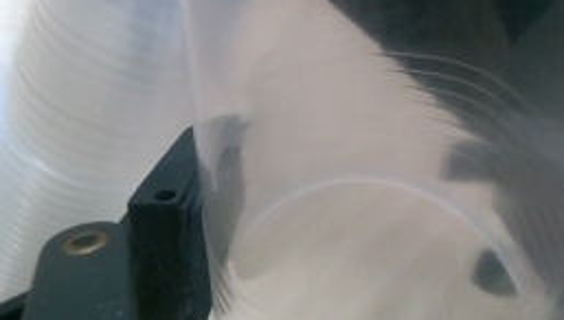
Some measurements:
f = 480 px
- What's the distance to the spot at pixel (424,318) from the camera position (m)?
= 0.072
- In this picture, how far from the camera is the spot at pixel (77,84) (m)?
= 0.133
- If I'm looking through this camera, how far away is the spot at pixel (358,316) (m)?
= 0.073
